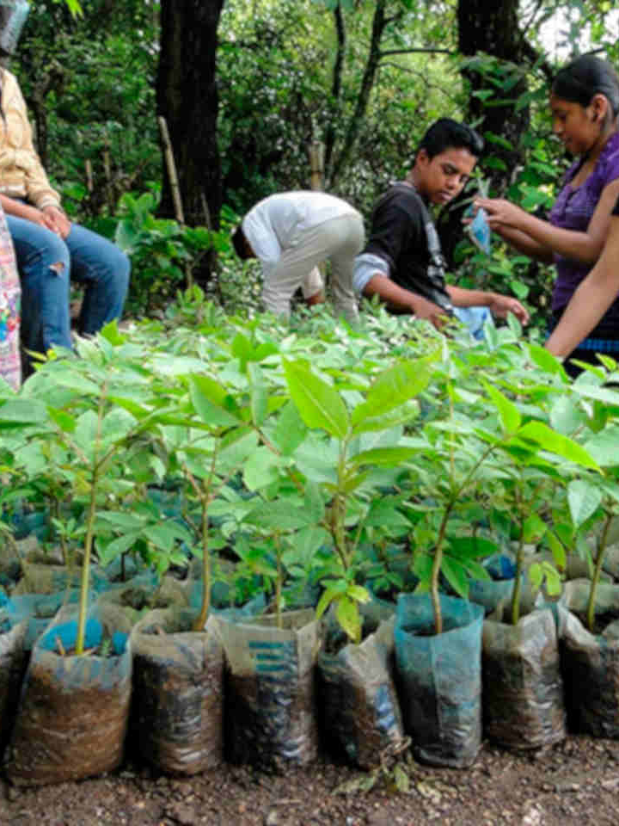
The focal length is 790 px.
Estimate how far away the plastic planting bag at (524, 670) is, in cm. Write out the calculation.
Endpoints: (522, 616), (536, 752)
Real size ≈ 21.8 cm
Size in the image = √((536 − 522)² + (752 − 616)²) = 137 px
Depth = focal length × real size ÷ size in the image = 790 × 21.8 ÷ 137 = 125.7 cm
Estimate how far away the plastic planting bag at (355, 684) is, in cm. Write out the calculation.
Endpoints: (363, 605), (379, 766)
Real size ≈ 24.6 cm
Size in the image = √((379 − 363)² + (766 − 605)²) = 162 px
Depth = focal length × real size ÷ size in the image = 790 × 24.6 ÷ 162 = 120.0 cm
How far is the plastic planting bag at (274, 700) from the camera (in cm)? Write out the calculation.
Endpoints: (266, 613), (279, 770)
Real size ≈ 24.0 cm
Size in the image = √((279 − 266)² + (770 − 613)²) = 158 px
Depth = focal length × real size ÷ size in the image = 790 × 24.0 ÷ 158 = 120.0 cm
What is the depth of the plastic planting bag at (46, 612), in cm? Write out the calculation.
Endpoints: (78, 588), (26, 641)
Real size ≈ 12.7 cm
Size in the image = √((78 − 26)² + (641 − 588)²) = 74 px
Depth = focal length × real size ÷ size in the image = 790 × 12.7 ÷ 74 = 135.6 cm
